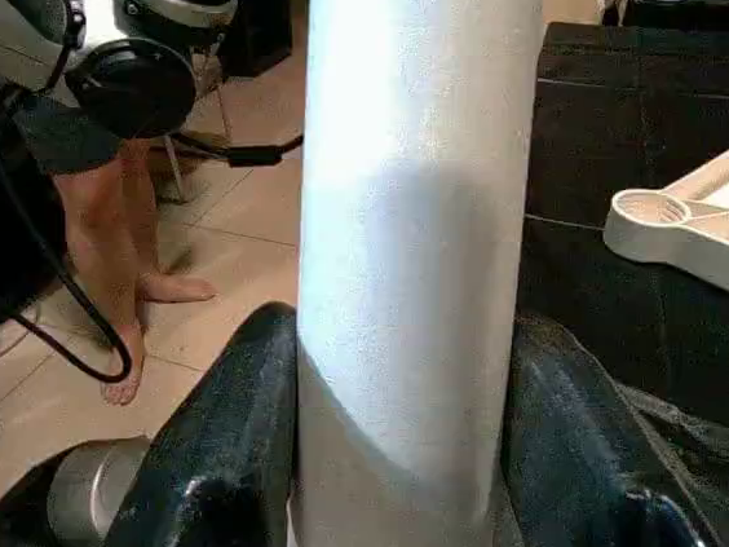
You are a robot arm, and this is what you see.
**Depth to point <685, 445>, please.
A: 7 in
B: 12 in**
B

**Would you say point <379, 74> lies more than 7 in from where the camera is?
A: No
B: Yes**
A

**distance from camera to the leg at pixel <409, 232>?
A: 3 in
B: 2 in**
A

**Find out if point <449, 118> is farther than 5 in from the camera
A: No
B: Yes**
A

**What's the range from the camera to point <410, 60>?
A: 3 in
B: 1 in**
A

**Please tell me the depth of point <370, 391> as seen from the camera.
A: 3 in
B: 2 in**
A

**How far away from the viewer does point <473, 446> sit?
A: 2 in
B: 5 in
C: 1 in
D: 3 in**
D

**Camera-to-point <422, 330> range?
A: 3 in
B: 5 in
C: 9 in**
A

